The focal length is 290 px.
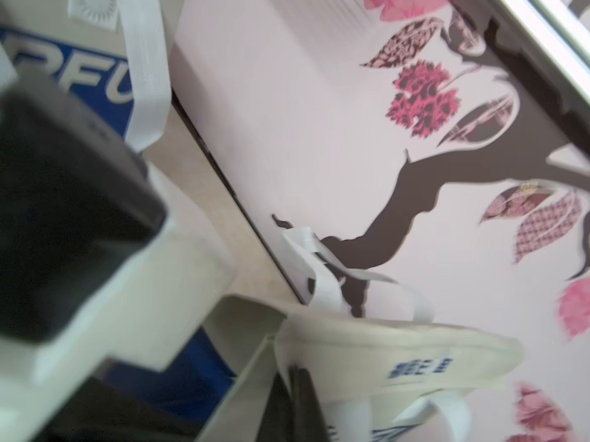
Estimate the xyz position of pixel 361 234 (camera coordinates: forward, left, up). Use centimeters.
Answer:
(44.4, -10.2, -1.9)

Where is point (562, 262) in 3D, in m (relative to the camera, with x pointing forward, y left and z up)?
(0.334, -0.306, -0.044)

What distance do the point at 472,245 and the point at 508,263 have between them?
42 millimetres

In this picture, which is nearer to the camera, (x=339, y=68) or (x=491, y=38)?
(x=491, y=38)

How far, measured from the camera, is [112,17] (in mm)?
165

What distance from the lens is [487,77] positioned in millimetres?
330

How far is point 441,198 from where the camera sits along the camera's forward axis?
382 millimetres

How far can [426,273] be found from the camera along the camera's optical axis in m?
0.410

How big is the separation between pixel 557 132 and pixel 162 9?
0.389 meters

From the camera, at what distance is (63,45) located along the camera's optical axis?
15.8 cm

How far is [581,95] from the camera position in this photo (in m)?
0.275

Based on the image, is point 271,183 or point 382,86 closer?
point 382,86

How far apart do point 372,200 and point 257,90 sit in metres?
0.253

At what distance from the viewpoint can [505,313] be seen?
0.373 meters

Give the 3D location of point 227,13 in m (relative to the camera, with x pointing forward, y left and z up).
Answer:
(0.475, 0.113, 0.319)

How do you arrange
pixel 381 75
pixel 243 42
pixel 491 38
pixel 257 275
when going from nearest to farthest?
pixel 491 38 → pixel 381 75 → pixel 257 275 → pixel 243 42

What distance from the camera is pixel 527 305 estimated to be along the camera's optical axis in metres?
0.359

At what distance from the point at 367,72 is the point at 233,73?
232 millimetres

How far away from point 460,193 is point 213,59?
0.448 metres

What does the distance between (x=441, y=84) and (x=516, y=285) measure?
249 mm

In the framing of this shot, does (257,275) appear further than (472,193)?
Yes

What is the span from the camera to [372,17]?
1.225ft

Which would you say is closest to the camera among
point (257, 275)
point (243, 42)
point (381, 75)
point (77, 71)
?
point (77, 71)
